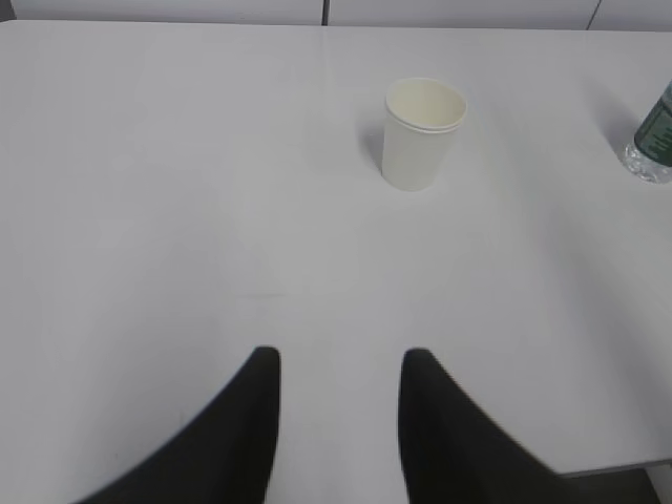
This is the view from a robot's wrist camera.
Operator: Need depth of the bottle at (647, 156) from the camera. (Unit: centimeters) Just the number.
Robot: 52.2
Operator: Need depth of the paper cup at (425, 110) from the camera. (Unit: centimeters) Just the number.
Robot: 48.6
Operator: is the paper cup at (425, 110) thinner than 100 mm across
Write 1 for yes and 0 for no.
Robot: 1
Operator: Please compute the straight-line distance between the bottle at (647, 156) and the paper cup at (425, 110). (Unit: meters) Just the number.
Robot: 0.234
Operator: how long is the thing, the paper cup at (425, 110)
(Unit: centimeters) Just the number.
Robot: 10.1
